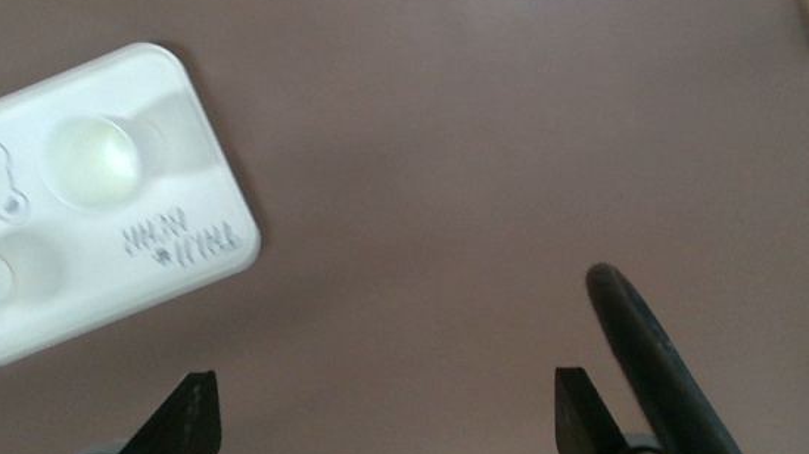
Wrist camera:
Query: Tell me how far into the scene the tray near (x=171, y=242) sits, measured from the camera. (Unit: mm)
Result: The camera is 536 millimeters from the tray near (x=171, y=242).
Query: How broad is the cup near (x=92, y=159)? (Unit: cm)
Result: Probably around 8.3 centimeters.
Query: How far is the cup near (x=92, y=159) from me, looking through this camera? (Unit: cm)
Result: It's about 52.1 centimeters away.
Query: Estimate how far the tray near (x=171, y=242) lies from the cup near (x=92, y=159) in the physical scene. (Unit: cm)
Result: roughly 10.4 centimeters
